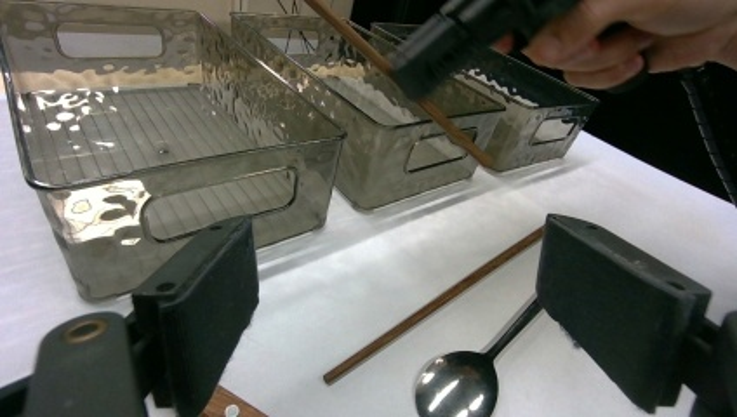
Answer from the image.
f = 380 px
Tell me the distance from the viewpoint to the point at 70,131. (in cm)
=> 29.8 centimetres or so.
How far away does the point at 442,197 sit from the point where this was shot (cm)?
=> About 34.4 centimetres.
Distance, the point at 369,254 to the point at 411,264 (cm)?
=> I get 3.0 centimetres.
Estimate the real-world distance between the point at 223,23 and the point at 325,101. (in cm)
=> Best guess: 19.4 centimetres.
Tell me the distance from the viewpoint to the point at 223,23. (in cm)
=> Estimated at 39.5 centimetres.
Let me know the depth of the point at 369,254. (in cm)
=> Close to 26.6 centimetres.
